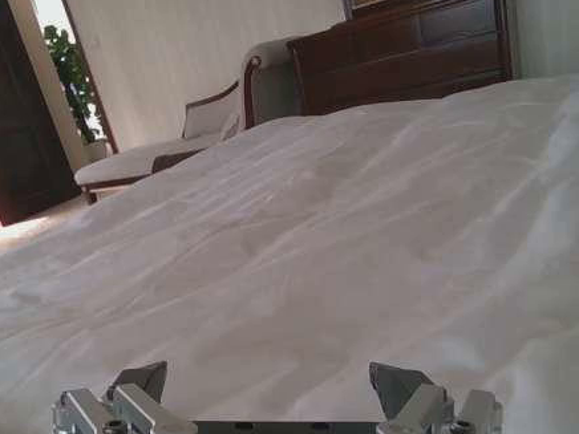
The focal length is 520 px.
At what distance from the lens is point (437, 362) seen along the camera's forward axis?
1.150 feet

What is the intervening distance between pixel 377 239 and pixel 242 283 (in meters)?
0.153

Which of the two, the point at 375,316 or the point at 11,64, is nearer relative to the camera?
the point at 375,316

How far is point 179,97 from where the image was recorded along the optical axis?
163.36 inches

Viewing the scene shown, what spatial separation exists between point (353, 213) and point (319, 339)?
28.1 cm

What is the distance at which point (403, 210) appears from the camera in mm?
634

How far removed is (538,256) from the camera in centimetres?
45.6

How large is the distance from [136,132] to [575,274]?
4.397m

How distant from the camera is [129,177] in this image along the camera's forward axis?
3.619m

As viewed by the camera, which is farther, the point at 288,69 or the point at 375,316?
the point at 288,69

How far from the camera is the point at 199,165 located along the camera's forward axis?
1.260 metres

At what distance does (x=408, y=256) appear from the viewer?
1.692ft

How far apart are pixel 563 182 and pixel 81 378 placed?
21.15 inches

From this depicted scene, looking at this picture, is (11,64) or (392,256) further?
(11,64)

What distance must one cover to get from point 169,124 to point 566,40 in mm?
2792

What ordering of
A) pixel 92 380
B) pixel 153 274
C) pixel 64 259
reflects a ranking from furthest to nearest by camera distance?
pixel 64 259
pixel 153 274
pixel 92 380

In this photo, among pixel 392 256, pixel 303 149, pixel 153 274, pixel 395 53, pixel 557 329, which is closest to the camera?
pixel 557 329

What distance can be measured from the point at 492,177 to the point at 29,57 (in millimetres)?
5173

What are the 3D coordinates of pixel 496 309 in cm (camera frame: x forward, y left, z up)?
(39.4, -15.2, -6.9)

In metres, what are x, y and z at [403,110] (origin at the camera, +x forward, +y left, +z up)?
(1.318, -0.274, 0.257)

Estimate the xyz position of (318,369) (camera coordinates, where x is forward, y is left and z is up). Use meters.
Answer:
(0.376, -0.021, -0.112)

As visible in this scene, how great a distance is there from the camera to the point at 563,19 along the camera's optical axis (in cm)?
295.6

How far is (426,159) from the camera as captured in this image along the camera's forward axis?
82.6 cm
